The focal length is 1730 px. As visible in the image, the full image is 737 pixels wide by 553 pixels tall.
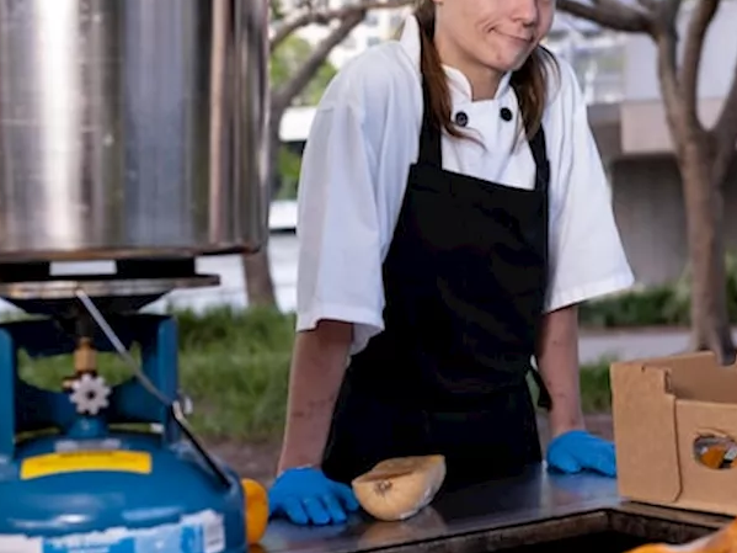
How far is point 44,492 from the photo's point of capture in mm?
1332

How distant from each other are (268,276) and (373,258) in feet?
33.4

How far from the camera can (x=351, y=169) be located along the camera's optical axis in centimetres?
247

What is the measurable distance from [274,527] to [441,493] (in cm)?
29

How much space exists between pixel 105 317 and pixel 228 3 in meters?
0.27

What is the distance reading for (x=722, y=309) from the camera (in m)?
8.95

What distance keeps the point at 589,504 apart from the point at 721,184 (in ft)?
22.3

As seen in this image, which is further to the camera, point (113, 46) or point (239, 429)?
point (239, 429)

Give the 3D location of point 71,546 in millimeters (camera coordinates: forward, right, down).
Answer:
(1313, -221, 201)

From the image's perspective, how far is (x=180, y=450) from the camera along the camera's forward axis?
4.63 ft

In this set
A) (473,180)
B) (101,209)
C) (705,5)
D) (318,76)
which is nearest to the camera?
(101,209)

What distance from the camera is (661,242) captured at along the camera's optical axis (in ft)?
56.6

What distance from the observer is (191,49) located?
53.2 inches

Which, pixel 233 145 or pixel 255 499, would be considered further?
pixel 255 499

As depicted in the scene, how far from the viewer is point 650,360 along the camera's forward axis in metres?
2.20

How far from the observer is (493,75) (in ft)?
8.56

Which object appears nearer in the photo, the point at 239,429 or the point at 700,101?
the point at 239,429

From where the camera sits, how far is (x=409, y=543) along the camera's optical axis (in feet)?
6.59

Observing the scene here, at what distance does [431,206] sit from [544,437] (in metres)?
5.49

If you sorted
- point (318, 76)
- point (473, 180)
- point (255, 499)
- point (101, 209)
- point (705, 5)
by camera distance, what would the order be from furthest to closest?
point (318, 76)
point (705, 5)
point (473, 180)
point (255, 499)
point (101, 209)

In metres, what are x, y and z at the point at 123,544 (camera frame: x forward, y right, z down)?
(1.32, -0.18, 0.20)

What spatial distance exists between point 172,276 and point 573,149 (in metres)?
1.43

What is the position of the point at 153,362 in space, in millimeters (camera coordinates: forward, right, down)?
(1427, -175, 70)
